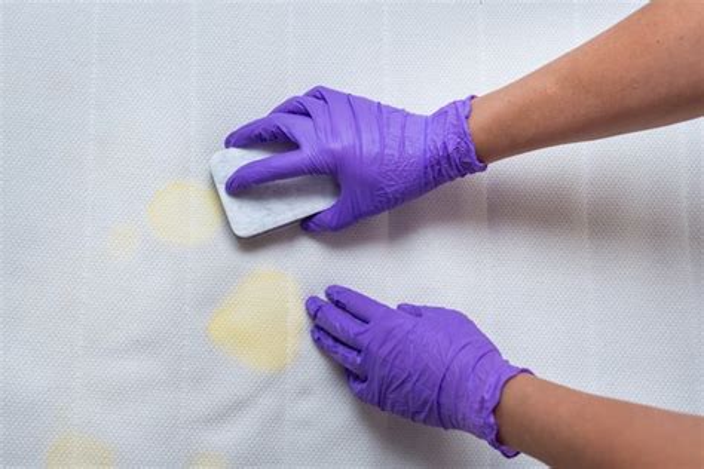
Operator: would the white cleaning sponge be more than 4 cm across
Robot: Yes
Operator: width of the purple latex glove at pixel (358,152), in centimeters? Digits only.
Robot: 9.9
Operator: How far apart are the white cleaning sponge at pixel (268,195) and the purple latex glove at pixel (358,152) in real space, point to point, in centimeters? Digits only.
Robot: 8.3
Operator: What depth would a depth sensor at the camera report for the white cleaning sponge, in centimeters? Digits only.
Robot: 88.9
